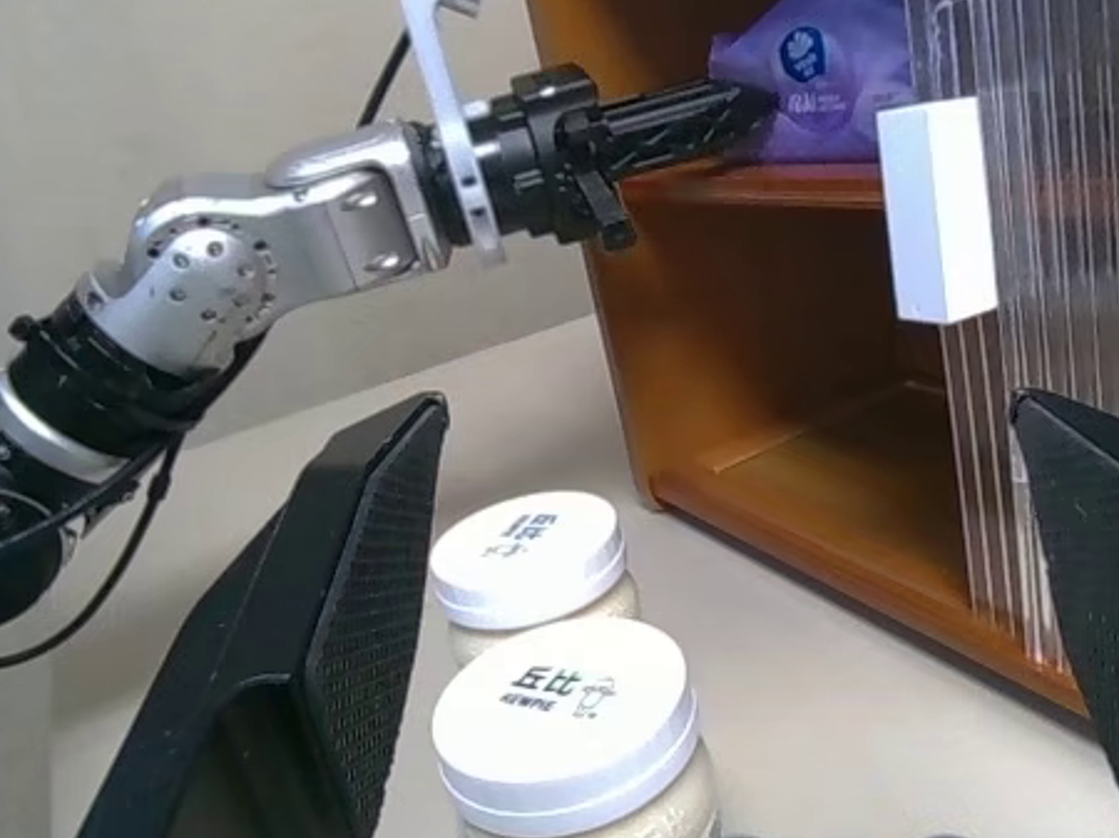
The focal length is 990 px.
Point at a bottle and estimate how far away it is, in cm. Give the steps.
Pixel: (568, 742)
Opposite edges: (433, 745), (699, 736)
Size in the image = sqrt((699 - 433)**2 + (745 - 736)**2) = 266 px
Real size ~ 5.5 cm
Distance from the camera = focal length * real size / size in the image = 990 * 5.5 / 266 = 20.5 cm
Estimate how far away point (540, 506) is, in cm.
29.8
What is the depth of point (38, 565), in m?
0.346
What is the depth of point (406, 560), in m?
0.092
